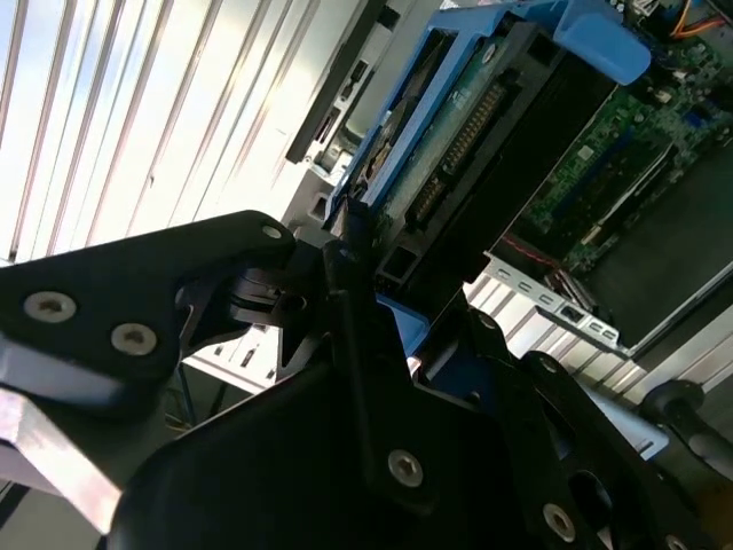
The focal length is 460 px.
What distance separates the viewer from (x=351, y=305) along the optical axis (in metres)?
0.098

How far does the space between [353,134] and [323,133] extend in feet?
0.073

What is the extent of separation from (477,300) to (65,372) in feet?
1.771

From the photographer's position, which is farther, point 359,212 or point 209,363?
point 209,363

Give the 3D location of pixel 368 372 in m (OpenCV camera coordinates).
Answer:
(0.001, 0.018, 0.081)

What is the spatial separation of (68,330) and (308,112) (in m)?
0.263

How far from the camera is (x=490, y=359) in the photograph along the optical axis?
0.362 ft

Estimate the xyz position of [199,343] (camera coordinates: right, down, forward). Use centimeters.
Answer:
(-3.7, 1.6, 10.2)

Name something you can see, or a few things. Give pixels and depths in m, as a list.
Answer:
- blue bracket (590, 46): 0.095 m

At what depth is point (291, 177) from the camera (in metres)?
0.503

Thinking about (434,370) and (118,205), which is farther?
(118,205)

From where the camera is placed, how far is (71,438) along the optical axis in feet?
0.208

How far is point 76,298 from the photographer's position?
7.2 centimetres

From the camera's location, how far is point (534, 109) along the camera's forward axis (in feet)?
0.351

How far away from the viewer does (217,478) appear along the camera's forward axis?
61 millimetres

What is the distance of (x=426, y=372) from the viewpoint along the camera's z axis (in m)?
0.129

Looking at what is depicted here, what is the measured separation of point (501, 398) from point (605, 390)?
64.9 centimetres

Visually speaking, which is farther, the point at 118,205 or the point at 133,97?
the point at 118,205
